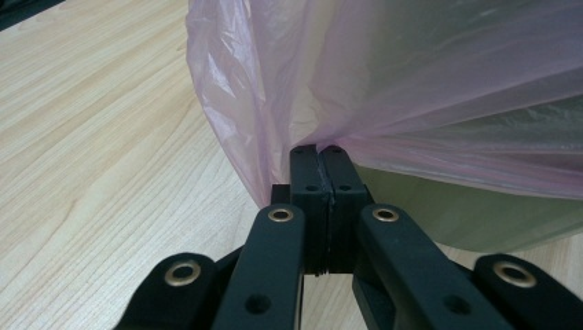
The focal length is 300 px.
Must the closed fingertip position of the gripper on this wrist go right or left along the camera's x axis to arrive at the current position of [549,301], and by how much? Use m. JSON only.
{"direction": "right", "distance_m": 0.034}

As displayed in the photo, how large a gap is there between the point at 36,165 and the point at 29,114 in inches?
2.32

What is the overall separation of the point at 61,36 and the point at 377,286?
382 millimetres

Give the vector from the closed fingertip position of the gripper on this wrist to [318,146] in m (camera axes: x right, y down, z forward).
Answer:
(0.001, -0.009, 0.007)

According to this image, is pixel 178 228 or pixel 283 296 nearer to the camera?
pixel 283 296

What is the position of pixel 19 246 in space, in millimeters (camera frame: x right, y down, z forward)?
(-163, 49, 178)

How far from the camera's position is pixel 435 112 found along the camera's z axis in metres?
0.091

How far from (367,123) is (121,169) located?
180mm

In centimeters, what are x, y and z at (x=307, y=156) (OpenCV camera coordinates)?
(0.6, -0.3, 10.5)

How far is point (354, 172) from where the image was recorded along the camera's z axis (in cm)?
9.3

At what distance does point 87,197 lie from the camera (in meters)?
0.197

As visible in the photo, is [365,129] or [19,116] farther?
[19,116]

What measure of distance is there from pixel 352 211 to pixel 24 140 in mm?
264

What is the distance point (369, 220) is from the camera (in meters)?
0.072

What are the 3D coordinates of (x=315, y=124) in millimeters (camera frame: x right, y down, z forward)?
(9, -16, 114)

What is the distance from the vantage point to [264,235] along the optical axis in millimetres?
67

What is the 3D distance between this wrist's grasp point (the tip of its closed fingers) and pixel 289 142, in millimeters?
18

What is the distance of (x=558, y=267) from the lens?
0.549 ft

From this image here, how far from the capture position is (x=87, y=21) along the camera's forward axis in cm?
31.9

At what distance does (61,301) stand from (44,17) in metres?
0.322

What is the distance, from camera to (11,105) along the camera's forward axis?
0.247 m

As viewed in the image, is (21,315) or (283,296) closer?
(283,296)

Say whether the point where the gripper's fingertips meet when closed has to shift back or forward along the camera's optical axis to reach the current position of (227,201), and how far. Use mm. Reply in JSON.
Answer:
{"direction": "forward", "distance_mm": 82}

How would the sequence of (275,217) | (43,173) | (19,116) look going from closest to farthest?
(275,217) → (43,173) → (19,116)

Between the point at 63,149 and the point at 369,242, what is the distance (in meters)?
0.242

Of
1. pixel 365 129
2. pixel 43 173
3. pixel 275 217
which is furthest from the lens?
pixel 43 173

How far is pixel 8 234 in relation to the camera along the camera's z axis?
183mm
